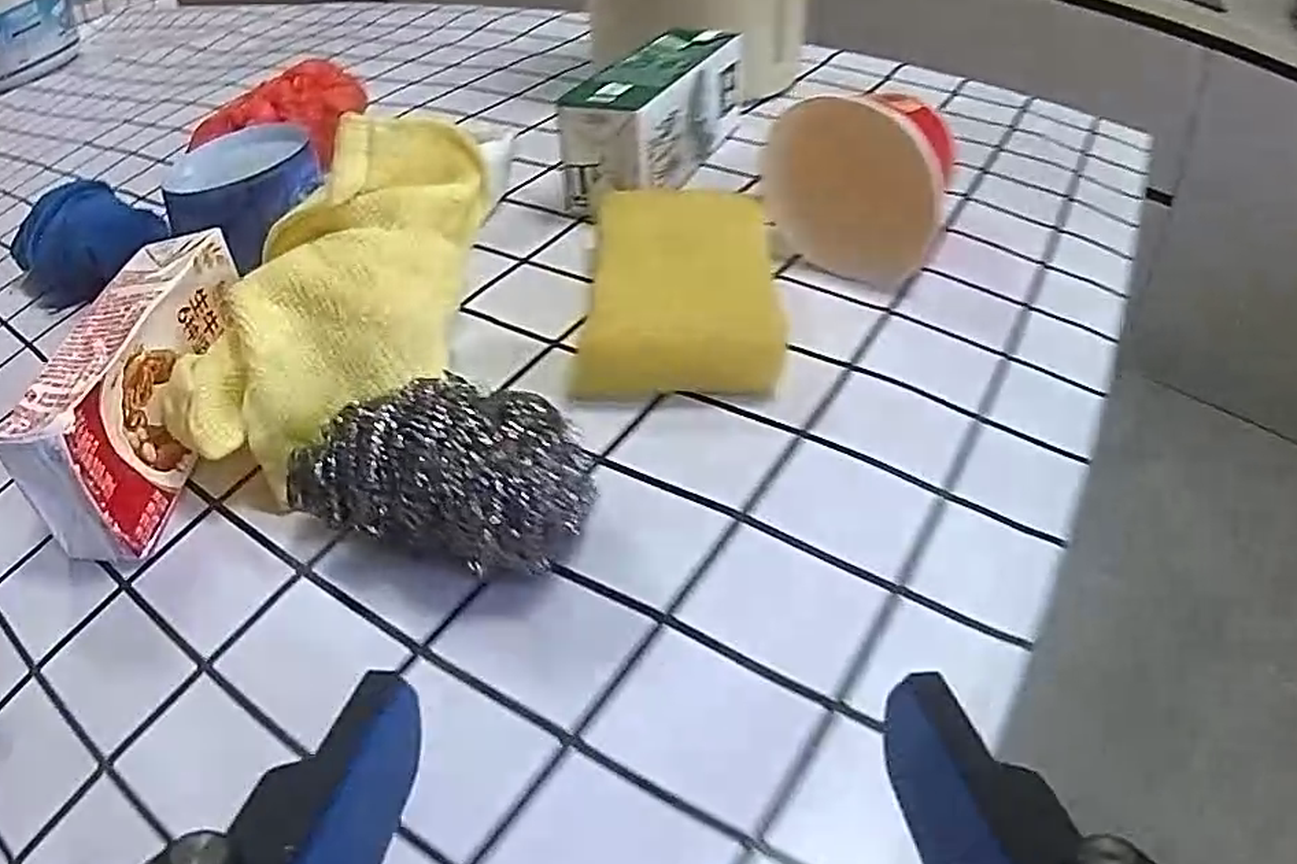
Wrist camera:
Question: Judging by the image, how wide do you think the sponge at x=688, y=310 is in m?
Answer: I'd estimate 0.058 metres.

Question: Depth reading at the sponge at x=688, y=310 in m?
Answer: 0.254 metres, roughly.

Question: Work out how far the red paper cup at x=856, y=174 is from the camera's viewpoint. (in m)
Answer: Roughly 0.286 metres.

